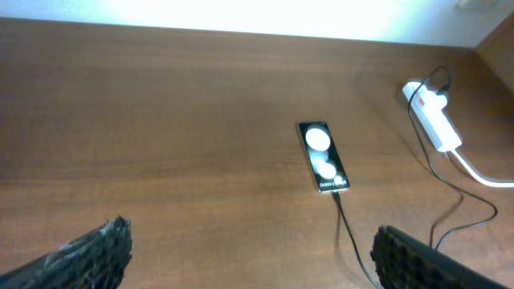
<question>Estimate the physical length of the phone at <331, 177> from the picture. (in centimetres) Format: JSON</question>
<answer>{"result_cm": 16.4}</answer>
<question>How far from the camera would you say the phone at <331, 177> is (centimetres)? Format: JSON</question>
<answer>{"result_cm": 53.2}</answer>
